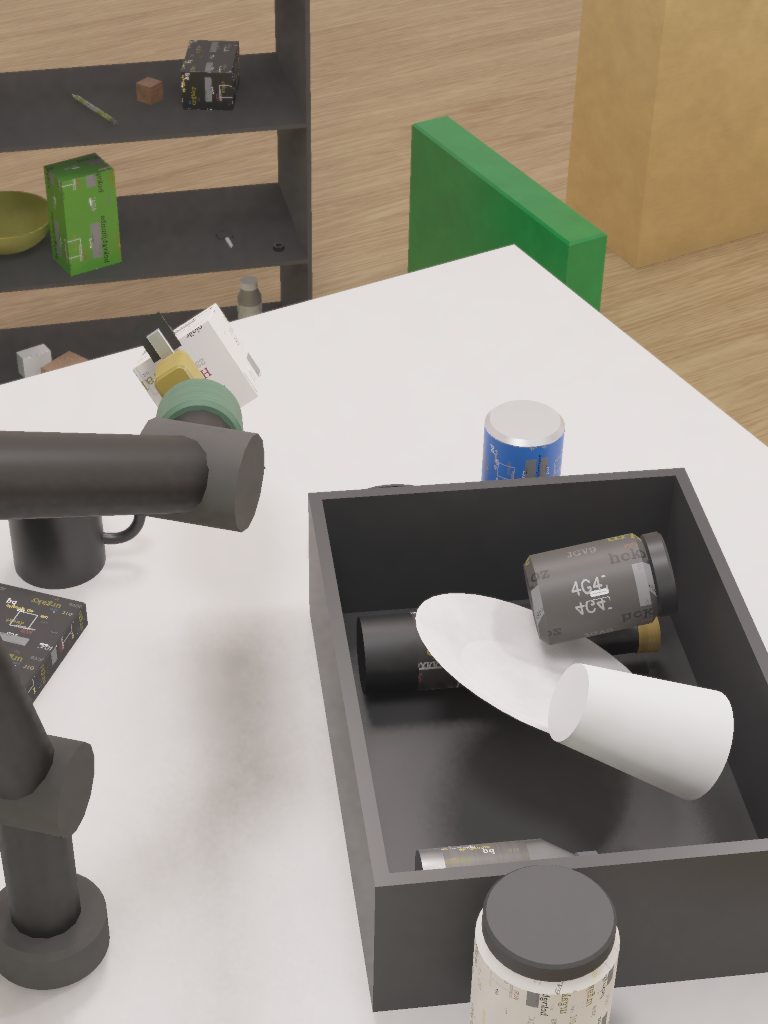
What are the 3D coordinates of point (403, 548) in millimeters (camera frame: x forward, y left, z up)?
(1457, -15, -29)

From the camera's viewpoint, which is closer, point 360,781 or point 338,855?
point 360,781

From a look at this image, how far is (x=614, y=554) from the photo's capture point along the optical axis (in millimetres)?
1336

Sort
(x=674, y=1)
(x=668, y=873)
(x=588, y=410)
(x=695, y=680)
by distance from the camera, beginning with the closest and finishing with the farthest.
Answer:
(x=668, y=873)
(x=695, y=680)
(x=588, y=410)
(x=674, y=1)

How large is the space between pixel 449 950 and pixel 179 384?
0.405 metres

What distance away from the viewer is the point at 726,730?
120.0 cm

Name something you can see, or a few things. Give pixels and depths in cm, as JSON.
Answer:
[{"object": "jar", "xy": [600, 587], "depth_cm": 132.8}]

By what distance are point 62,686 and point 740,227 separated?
7.893 feet

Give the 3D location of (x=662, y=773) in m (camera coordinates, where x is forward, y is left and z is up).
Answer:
(1.200, -0.182, -0.171)

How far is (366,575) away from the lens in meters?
1.469

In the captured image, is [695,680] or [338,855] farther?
[695,680]

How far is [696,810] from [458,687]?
0.689 feet

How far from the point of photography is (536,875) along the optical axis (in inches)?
43.04

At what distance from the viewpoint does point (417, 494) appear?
142.6 centimetres

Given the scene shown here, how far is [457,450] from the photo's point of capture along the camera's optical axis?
5.507 ft

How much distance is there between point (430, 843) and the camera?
4.242 feet

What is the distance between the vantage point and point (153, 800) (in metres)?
1.326

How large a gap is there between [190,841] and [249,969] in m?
0.121
